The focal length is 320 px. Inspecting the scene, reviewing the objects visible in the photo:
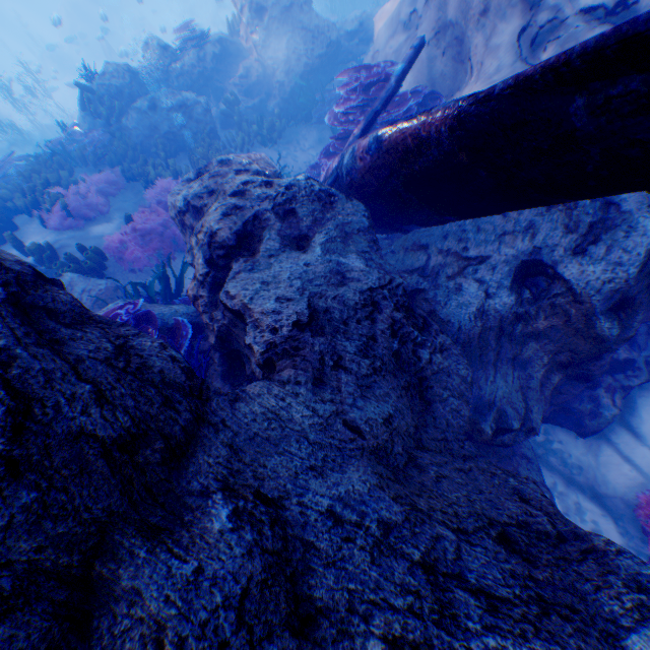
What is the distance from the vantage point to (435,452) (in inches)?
103

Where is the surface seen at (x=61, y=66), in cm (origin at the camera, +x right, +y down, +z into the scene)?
(-2646, -2595, 3262)

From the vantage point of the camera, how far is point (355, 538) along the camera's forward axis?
1.72 metres

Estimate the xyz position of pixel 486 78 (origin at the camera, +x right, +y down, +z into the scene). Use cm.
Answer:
(258, -393, 518)

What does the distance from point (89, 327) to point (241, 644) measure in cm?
197

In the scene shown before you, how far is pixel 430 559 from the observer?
1758mm

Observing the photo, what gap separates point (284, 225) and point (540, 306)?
2930 millimetres

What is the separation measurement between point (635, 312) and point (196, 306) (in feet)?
15.2

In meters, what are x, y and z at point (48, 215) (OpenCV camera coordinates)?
(-6.98, -2.75, 8.20)

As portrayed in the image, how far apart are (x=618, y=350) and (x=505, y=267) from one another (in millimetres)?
3189

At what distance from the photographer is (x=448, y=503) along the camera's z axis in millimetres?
2119

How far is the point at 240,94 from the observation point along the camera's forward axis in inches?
453

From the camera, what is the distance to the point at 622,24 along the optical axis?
1157 mm

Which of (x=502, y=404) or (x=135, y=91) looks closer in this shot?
(x=502, y=404)

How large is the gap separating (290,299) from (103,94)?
42.0 ft

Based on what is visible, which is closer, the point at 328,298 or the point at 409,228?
the point at 328,298

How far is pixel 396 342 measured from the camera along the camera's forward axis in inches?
117

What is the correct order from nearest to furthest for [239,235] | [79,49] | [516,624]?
[516,624]
[239,235]
[79,49]

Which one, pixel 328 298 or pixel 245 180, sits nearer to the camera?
pixel 328 298

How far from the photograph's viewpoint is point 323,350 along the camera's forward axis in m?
2.66

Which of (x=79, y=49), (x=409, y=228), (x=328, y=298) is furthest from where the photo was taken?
(x=79, y=49)

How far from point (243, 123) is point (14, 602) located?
11.9 metres

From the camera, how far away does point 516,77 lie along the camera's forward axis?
1.63 meters
